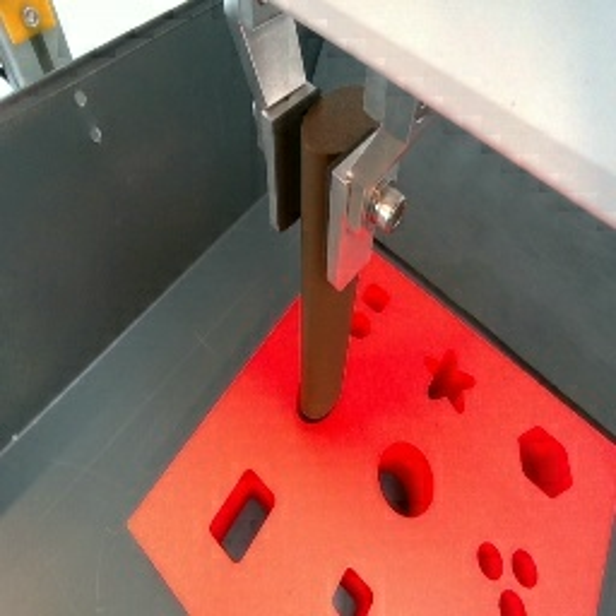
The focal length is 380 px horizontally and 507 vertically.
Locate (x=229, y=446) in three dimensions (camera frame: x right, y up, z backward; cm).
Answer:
(-4.5, -6.6, -23.7)

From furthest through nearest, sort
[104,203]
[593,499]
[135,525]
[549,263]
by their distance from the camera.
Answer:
[549,263] → [104,203] → [593,499] → [135,525]

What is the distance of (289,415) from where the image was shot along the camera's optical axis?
0.818 ft

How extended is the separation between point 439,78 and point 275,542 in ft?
0.663

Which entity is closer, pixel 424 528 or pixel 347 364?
pixel 424 528

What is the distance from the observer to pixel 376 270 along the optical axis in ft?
1.009

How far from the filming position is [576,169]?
6.0cm

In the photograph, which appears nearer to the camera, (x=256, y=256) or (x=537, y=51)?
(x=537, y=51)

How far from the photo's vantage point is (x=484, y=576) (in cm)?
22.4

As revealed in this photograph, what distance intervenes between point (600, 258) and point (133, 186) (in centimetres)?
37.8

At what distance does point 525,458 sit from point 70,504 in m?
0.327

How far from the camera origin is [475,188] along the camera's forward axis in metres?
0.341

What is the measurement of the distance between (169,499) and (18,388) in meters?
0.144

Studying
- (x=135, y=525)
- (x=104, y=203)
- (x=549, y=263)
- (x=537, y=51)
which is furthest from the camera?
(x=549, y=263)

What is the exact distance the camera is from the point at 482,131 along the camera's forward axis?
2.65 inches

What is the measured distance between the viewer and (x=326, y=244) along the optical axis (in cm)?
14.8

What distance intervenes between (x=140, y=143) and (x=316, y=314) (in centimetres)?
19.8

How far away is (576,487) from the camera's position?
0.240m

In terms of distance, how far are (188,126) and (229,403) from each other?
18.2 centimetres

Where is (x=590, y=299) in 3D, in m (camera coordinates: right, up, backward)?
(0.239, 0.005, -0.306)

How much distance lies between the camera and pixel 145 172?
0.299 metres

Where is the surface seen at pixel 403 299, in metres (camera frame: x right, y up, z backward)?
(0.081, 0.005, -0.297)

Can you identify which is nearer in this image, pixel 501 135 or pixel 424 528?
pixel 501 135
